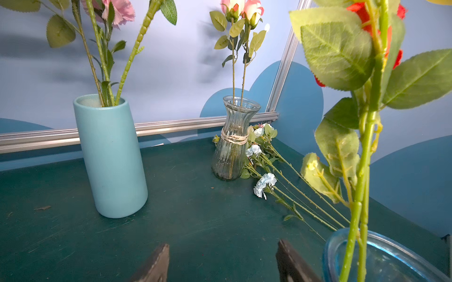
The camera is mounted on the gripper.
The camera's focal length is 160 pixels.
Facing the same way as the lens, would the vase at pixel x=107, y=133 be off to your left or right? left
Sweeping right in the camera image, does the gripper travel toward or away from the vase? away from
